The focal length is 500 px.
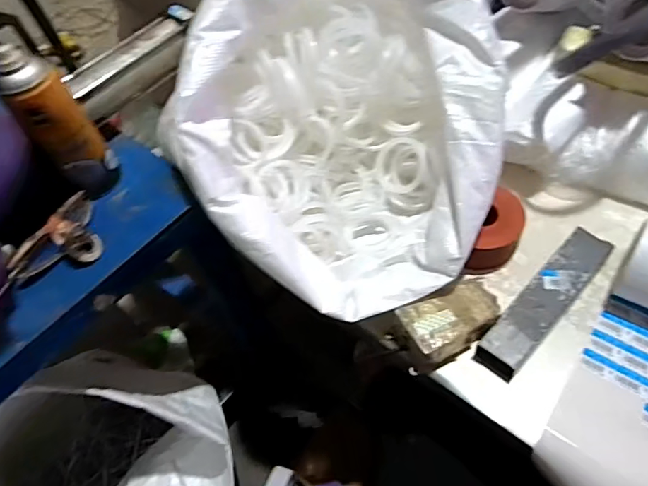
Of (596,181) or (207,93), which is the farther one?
(596,181)

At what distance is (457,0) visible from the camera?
0.51 meters

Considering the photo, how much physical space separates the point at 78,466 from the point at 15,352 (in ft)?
1.81

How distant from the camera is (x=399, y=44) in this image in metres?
0.55

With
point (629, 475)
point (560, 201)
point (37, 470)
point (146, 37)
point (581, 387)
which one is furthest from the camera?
point (37, 470)

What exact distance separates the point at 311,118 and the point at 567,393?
405mm

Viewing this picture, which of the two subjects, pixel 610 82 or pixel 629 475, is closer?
pixel 629 475

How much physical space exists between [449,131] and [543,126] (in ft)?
0.53

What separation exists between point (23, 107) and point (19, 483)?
73.9 cm

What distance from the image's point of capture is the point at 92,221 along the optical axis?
2.042ft

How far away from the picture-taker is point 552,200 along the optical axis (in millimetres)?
636

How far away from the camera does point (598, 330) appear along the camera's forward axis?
52.4 centimetres

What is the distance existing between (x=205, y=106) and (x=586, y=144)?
450 mm

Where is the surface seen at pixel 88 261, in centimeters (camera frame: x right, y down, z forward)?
(-26.7, 2.4, 59.1)

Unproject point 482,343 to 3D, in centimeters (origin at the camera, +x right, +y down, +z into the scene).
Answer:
(16.7, 10.7, 50.9)

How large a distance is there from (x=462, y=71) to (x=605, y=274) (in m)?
0.29

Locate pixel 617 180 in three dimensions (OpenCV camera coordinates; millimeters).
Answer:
(361, -75, 599)

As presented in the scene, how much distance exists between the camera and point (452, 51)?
20.38 inches

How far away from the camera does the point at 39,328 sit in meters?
0.55

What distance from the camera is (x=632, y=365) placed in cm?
49.4

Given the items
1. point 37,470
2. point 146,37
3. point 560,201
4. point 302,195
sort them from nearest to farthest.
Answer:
point 302,195 < point 560,201 < point 146,37 < point 37,470

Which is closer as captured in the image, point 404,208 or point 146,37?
point 404,208

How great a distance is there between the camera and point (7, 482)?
36.31 inches
